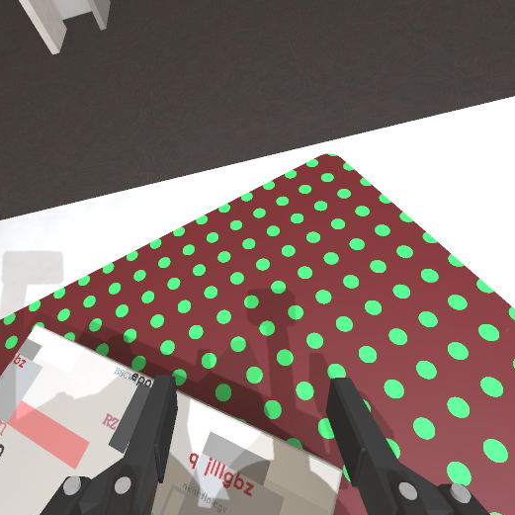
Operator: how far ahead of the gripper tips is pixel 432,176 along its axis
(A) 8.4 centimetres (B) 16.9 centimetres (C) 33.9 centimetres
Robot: B
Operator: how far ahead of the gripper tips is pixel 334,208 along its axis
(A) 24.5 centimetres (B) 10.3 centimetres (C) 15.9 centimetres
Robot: C
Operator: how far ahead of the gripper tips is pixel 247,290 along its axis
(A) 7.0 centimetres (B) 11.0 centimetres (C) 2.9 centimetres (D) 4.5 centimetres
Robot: B
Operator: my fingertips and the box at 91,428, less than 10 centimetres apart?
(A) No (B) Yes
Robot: B
